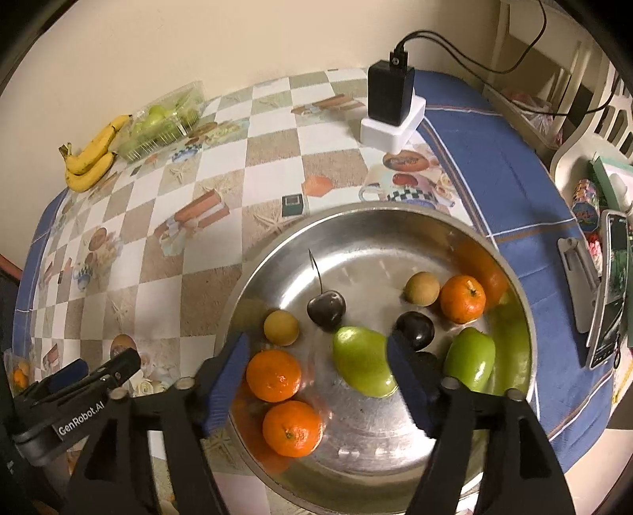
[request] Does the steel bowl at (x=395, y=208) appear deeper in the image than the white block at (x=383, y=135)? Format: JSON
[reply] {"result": false}
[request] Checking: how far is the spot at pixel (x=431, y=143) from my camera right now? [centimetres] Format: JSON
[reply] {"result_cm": 24.1}
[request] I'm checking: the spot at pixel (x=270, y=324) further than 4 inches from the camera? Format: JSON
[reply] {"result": true}
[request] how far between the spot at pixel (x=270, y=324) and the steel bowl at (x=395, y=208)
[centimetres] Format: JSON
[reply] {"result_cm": 12.7}
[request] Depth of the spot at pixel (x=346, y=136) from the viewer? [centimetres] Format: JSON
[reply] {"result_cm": 25.8}
